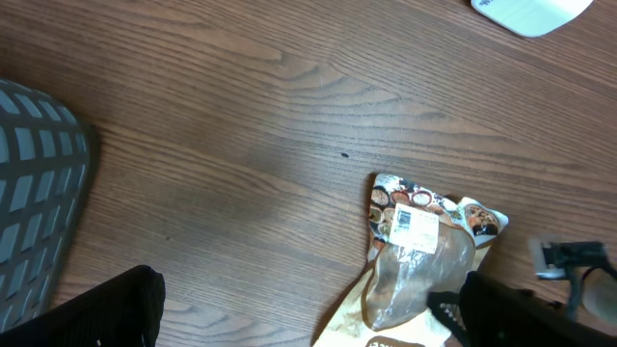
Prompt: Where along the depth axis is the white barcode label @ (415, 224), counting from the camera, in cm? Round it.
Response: Close to 35 centimeters.

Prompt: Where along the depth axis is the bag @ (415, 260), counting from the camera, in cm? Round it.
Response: Close to 35 centimeters.

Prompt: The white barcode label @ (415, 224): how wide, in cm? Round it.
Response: 6 centimeters or so.

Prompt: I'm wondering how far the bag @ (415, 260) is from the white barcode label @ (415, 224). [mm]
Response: The distance is about 41 millimeters.

